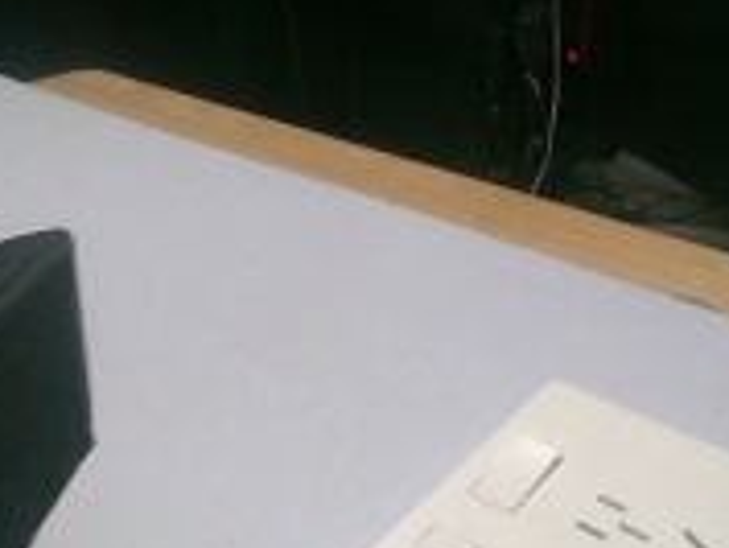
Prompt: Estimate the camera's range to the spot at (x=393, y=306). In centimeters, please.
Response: 38.7cm.

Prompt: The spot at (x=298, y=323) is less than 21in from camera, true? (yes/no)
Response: Yes.

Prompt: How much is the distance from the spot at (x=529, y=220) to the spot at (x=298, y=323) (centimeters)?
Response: 19.0cm.

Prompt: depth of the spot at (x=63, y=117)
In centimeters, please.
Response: 59.3cm.

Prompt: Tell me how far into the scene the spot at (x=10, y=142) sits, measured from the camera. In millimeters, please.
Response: 550mm.

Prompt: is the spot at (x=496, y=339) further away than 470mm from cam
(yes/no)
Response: No.

